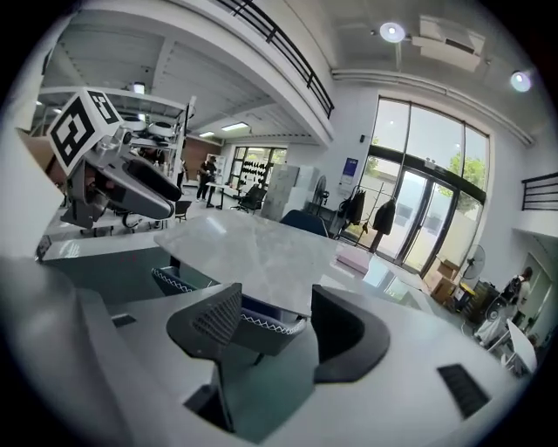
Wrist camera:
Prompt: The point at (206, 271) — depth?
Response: 34 cm

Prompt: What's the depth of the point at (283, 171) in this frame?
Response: 378 cm

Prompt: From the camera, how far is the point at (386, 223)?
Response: 251 cm

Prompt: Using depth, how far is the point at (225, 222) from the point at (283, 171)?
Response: 343 cm

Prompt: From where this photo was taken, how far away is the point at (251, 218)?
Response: 90 cm

